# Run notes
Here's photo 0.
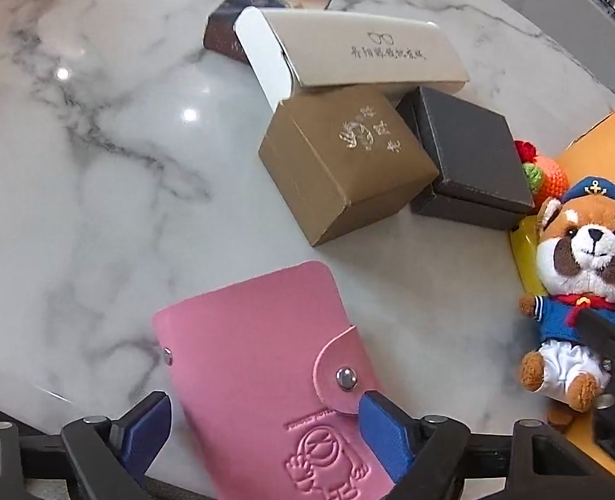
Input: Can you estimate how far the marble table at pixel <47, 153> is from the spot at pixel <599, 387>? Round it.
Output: About 11 inches, straight-line.
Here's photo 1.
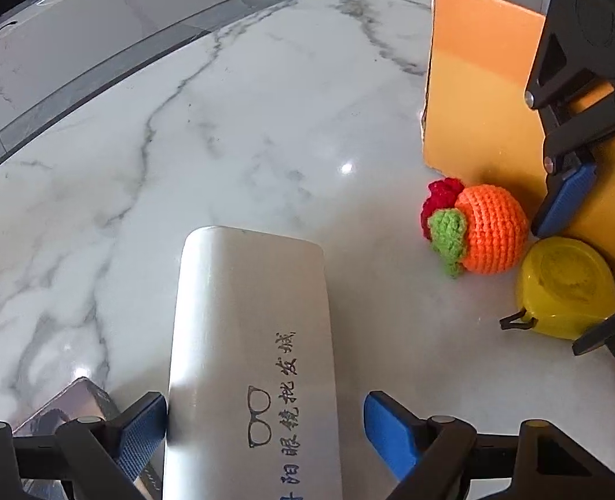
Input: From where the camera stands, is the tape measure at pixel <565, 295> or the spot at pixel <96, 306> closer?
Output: Closer: the tape measure at pixel <565, 295>
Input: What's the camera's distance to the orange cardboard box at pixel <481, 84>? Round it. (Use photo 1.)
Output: Approximately 7 inches.
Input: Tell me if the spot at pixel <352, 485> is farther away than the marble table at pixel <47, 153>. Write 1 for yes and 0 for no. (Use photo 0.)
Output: 0
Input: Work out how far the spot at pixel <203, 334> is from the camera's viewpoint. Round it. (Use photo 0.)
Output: The spot at pixel <203, 334> sits about 5 inches away.
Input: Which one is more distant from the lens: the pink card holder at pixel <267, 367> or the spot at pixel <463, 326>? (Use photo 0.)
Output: Farther: the spot at pixel <463, 326>
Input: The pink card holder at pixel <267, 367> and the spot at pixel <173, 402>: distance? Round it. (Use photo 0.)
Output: 2 inches
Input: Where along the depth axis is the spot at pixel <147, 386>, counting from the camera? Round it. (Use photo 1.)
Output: It's roughly 7 inches from the lens.
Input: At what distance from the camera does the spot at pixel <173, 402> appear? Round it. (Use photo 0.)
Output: Maybe 6 inches.
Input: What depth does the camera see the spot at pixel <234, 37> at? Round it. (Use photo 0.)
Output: Estimated at 9 inches.
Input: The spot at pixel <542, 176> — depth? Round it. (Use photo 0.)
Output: Its depth is about 9 inches.
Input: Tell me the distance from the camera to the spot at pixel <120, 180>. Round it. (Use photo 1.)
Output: 11 inches from the camera.
